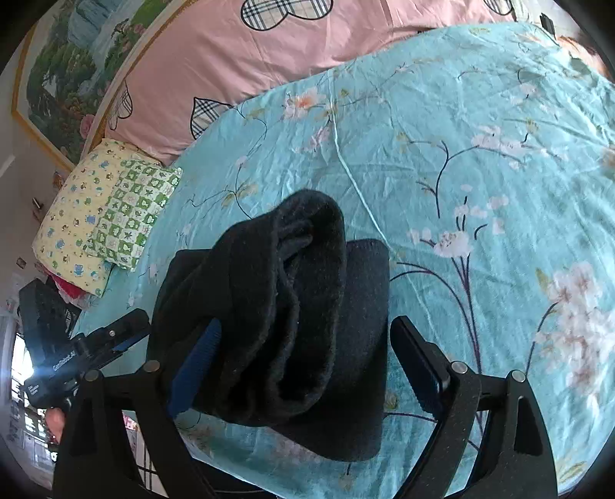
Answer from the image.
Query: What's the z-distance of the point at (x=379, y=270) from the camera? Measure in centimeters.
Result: 12.2
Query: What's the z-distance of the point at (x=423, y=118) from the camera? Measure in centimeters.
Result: 20.4
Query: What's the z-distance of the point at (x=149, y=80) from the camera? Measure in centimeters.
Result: 41.7
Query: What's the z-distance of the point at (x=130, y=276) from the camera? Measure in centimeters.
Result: 50.8
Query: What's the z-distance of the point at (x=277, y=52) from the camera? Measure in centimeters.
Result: 39.9
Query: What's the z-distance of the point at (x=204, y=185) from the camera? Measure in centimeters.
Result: 47.3
